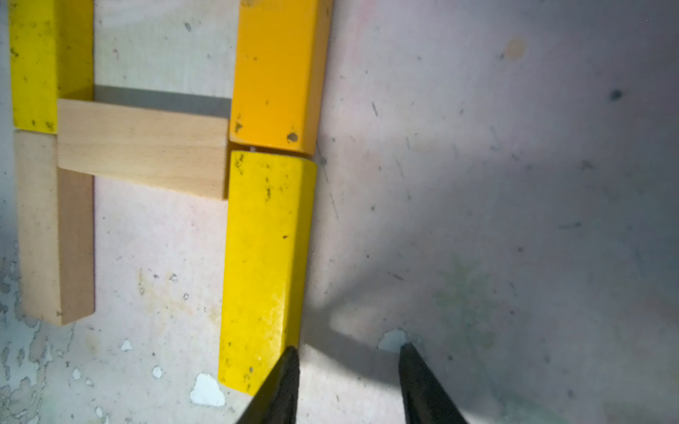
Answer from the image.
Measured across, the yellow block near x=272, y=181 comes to 33 mm.
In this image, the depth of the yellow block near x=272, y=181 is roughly 88 mm.
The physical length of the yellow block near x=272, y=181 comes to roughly 92 mm.
